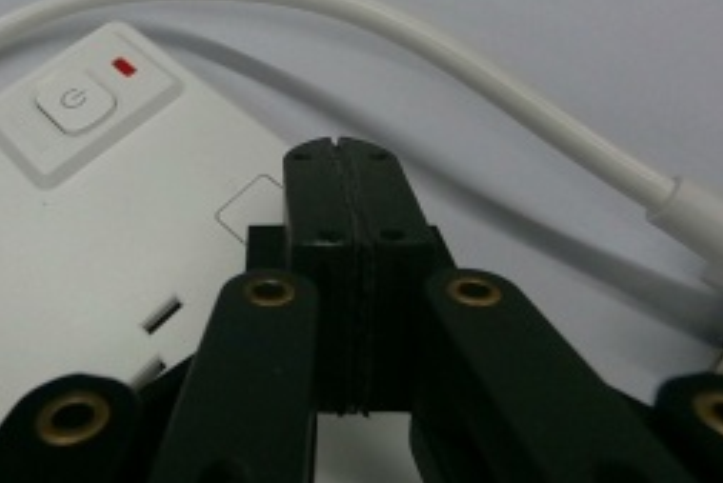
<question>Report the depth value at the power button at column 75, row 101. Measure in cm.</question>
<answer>13.6 cm</answer>
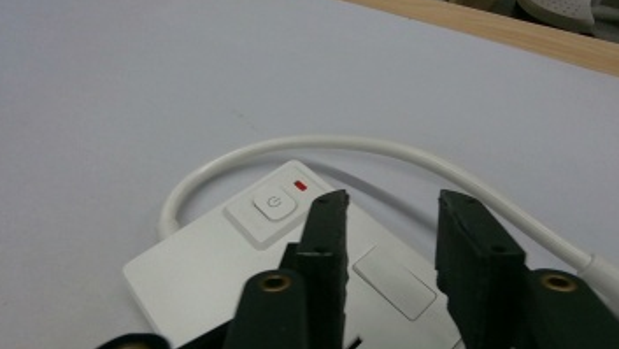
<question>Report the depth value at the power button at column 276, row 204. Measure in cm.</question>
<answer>15.6 cm</answer>
